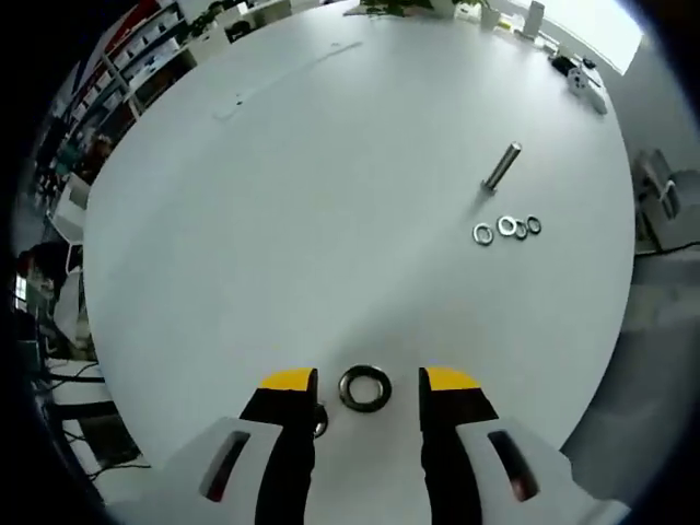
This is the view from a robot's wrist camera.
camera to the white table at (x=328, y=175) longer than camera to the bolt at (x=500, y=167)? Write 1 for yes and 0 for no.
1
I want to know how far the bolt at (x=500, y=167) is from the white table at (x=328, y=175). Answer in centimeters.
14.8 centimeters.
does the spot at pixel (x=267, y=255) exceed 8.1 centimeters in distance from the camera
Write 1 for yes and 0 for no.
1
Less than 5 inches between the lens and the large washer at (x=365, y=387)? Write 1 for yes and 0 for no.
0
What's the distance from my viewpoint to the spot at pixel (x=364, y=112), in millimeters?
219 millimeters.
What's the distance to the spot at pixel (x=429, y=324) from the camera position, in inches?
6.3 inches.
